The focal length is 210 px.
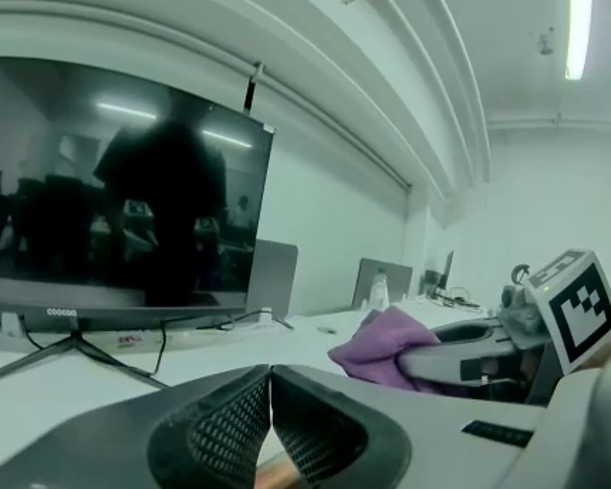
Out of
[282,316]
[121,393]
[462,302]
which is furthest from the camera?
[462,302]

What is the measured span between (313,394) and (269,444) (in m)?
0.229

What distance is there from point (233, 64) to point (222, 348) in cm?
104.0

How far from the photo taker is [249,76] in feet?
2.605

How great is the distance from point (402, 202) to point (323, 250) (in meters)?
1.207

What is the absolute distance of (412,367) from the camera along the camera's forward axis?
17.0 cm

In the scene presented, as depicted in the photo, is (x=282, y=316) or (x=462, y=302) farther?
(x=462, y=302)

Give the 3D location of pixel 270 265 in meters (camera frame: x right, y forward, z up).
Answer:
(-0.096, 0.588, -0.057)

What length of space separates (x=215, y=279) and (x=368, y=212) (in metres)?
1.366

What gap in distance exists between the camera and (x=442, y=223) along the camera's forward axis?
252.4 cm

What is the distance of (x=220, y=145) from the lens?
12.49 inches

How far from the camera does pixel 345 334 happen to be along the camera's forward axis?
2.133ft

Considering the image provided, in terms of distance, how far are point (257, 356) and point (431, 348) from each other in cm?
36.3

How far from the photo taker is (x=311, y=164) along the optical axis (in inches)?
43.18

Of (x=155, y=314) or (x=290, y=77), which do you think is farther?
(x=290, y=77)

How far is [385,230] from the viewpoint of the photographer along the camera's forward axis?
5.753 feet

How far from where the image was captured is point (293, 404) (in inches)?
3.11

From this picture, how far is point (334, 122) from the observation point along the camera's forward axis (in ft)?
3.857

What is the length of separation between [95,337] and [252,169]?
1.507 feet

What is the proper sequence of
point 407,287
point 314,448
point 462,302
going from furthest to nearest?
point 462,302 → point 407,287 → point 314,448

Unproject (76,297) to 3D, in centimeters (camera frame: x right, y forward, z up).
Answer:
(-30.8, 18.6, -6.9)

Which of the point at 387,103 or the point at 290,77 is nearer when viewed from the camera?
the point at 290,77

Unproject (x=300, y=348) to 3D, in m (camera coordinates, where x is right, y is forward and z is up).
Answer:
(-0.006, 0.495, -0.257)
